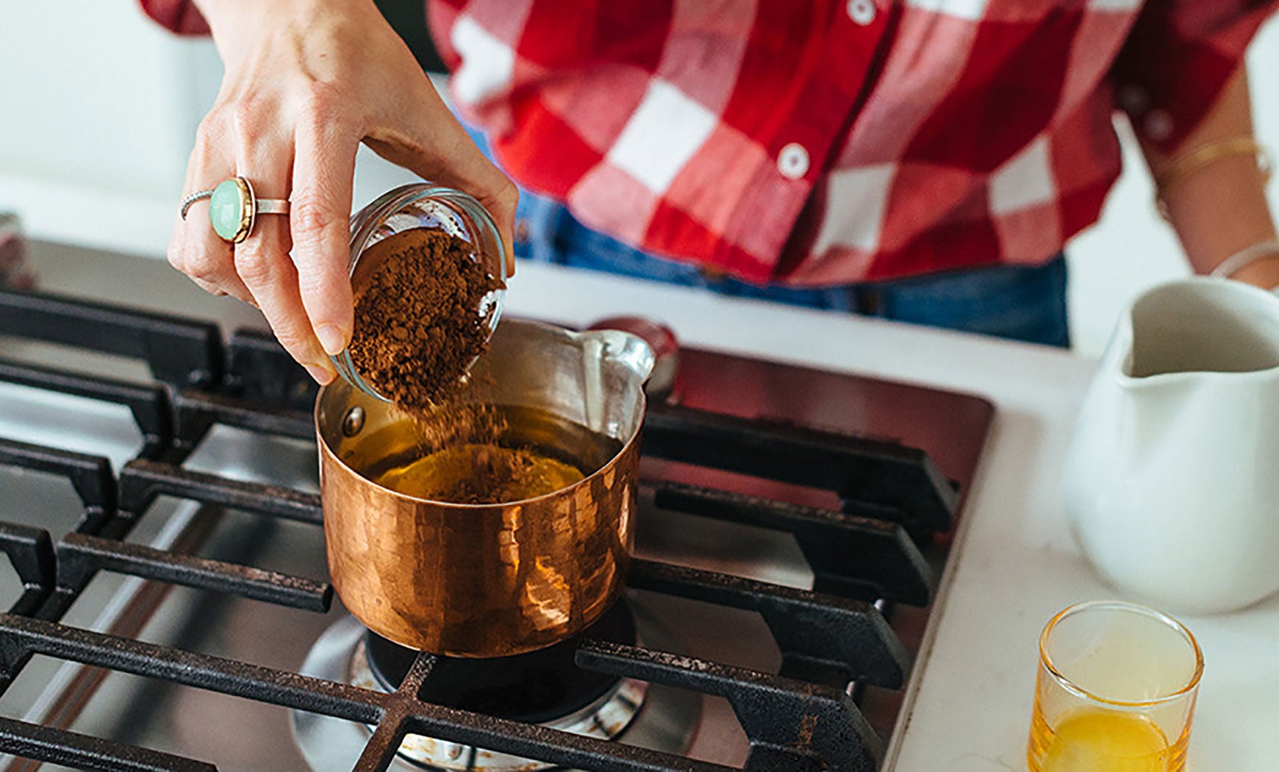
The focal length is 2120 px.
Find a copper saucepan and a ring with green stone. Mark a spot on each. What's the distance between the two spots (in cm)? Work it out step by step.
Copper saucepan: pixel (503, 542), depth ≈ 63.9 cm
Ring with green stone: pixel (234, 207), depth ≈ 66.8 cm
Offset across the image ≈ 13.4 cm
Depth offset = 66.8 − 63.9 = 2.9 cm
Total distance = √(offset across the image² + depth offset²) = √(13.4² + 2.9²) = 13.7 cm
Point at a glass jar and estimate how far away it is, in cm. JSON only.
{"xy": [431, 217], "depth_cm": 70.7}
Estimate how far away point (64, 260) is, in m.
0.94
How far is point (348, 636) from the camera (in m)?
0.73
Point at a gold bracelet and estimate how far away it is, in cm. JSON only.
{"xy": [1208, 159], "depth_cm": 99.6}
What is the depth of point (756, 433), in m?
0.79
